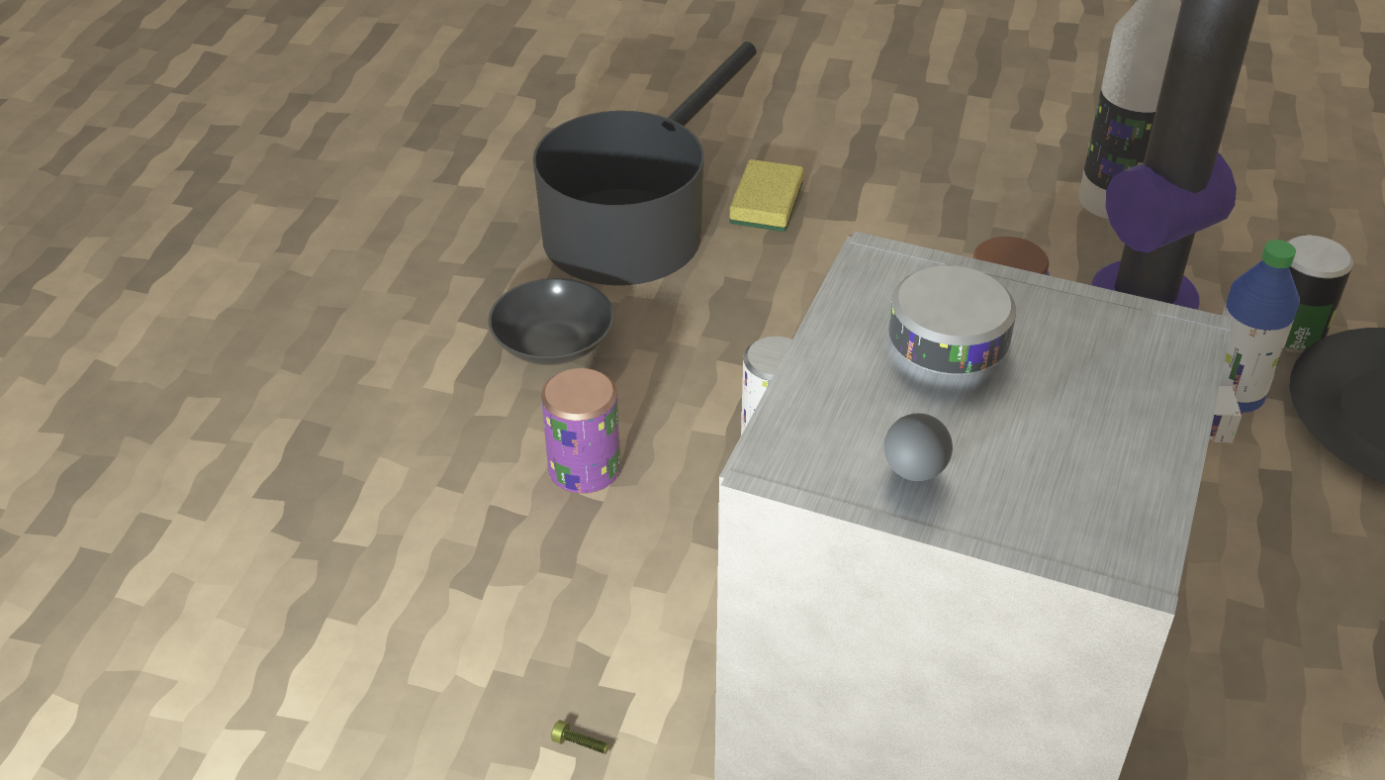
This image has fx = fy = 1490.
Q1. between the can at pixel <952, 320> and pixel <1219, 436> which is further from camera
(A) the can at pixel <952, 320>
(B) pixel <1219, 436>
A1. B

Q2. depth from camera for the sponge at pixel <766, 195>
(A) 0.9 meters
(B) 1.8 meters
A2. B

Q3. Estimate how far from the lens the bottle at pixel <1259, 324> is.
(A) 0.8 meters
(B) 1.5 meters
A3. B

